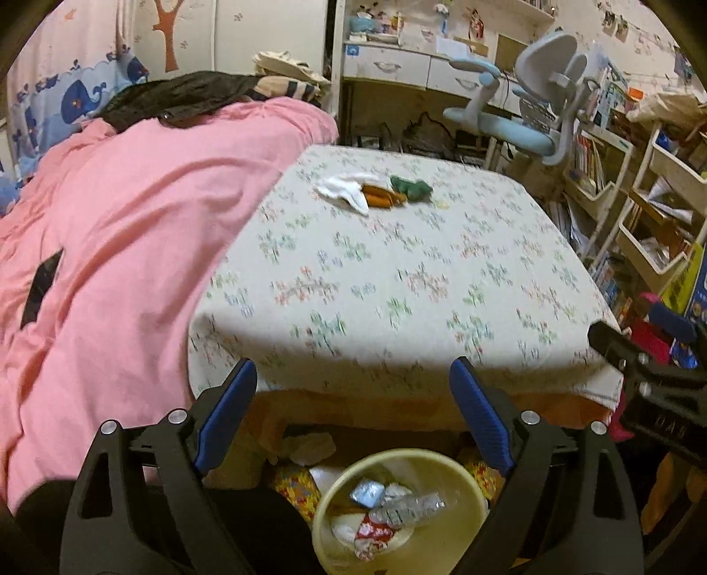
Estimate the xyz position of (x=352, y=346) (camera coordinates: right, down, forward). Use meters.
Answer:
(0.000, 0.046, 0.211)

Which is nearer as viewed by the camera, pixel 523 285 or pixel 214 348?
pixel 214 348

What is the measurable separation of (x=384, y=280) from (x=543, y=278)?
0.217 meters

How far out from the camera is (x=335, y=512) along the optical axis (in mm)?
381

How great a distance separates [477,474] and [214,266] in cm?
57.7

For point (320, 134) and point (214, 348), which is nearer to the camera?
point (214, 348)

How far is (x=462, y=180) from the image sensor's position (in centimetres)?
49.7

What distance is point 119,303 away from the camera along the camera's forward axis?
0.166m

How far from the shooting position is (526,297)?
0.260 meters

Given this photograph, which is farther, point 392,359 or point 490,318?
point 490,318

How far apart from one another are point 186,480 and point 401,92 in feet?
6.471

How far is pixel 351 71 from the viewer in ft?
3.336

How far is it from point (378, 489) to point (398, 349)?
1.018ft

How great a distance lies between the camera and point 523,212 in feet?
1.407

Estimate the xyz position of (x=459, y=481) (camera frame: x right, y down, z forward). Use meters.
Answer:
(0.144, 0.261, 0.277)

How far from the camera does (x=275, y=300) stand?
0.227m

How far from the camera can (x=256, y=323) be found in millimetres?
212

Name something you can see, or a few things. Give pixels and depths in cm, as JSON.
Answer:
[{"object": "plastic bottle", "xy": [407, 515], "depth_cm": 33.7}, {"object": "yellow trash bin", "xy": [460, 469], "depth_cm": 27.3}]
